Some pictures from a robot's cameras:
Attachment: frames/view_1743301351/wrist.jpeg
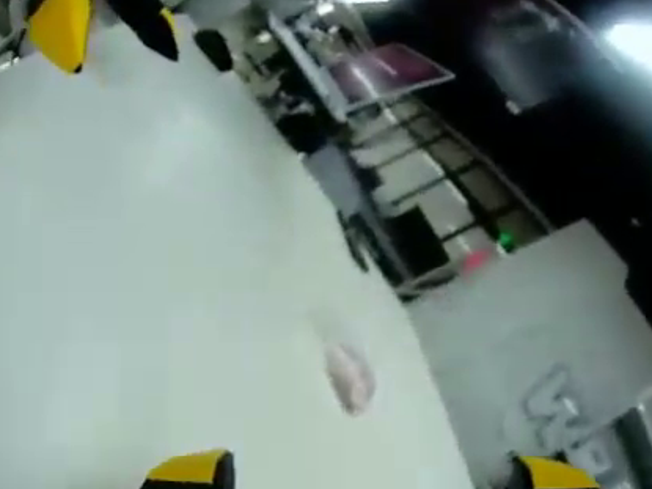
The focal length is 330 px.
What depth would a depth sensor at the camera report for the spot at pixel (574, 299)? approximately 7.4 feet
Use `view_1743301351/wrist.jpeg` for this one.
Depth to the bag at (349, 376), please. approximately 1.1 feet
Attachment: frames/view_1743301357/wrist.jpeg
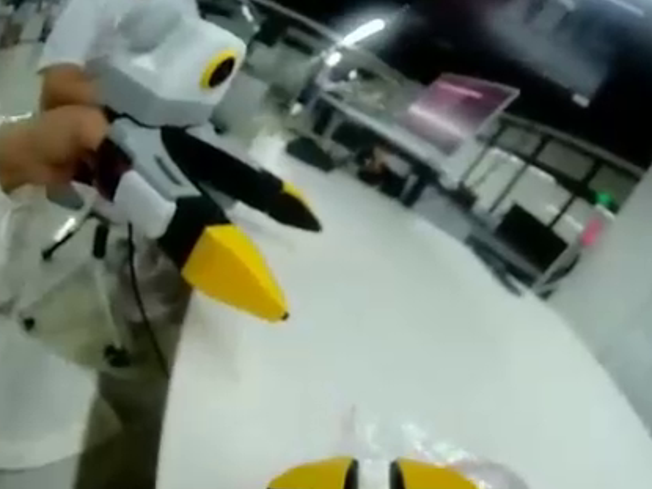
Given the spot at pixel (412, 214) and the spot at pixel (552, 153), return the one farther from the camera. the spot at pixel (552, 153)
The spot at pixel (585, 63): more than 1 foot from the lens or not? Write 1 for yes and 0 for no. 1
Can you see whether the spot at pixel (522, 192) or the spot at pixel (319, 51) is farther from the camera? the spot at pixel (319, 51)
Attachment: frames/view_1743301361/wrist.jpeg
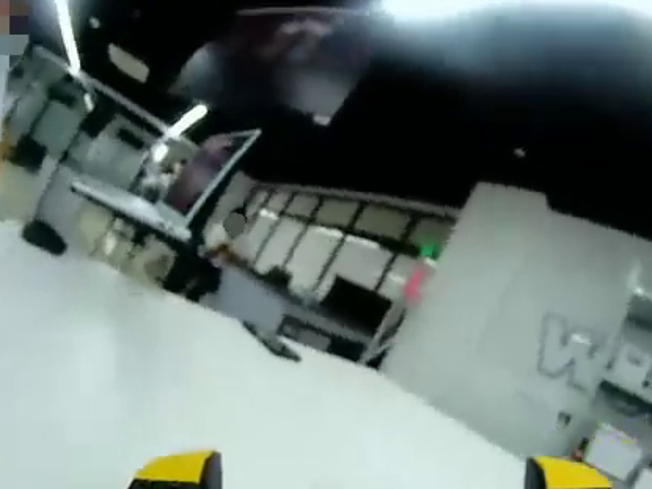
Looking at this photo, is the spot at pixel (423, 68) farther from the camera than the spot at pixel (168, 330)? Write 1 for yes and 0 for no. 1
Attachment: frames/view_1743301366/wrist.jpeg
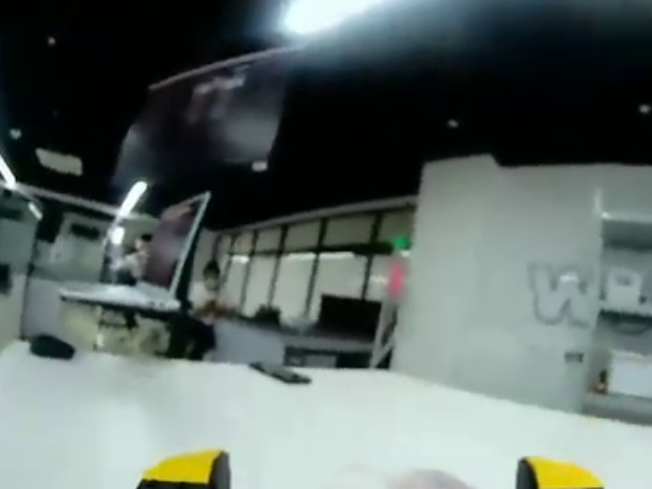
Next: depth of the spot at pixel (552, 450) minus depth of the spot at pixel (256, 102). approximately -1.1 feet
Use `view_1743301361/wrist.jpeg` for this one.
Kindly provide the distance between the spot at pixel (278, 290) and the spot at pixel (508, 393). approximately 6.6 feet
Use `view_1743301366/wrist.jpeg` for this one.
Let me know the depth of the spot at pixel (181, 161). approximately 2.5 feet
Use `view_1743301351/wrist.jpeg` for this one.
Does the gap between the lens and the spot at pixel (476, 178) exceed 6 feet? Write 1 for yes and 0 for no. 1
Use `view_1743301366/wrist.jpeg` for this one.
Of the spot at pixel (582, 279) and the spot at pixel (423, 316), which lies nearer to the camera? the spot at pixel (582, 279)
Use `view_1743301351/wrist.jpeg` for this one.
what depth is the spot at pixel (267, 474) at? approximately 0.5 feet
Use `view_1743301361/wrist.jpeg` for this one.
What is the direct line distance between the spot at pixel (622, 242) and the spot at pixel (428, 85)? approximately 7.1 feet
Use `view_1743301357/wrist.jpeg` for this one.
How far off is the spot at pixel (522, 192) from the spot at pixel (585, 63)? approximately 12.9 feet
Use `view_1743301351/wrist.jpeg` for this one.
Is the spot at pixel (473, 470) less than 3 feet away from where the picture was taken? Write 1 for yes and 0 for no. 0
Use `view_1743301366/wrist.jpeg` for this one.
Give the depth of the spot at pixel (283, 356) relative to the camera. approximately 7.4 feet
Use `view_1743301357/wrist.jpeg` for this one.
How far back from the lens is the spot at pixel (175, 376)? approximately 0.4 feet
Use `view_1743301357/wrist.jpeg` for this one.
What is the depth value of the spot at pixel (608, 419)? approximately 1.3 feet
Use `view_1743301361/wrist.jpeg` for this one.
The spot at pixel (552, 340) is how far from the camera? approximately 6.9 feet
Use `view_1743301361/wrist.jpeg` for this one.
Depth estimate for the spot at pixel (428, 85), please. approximately 8.4 feet
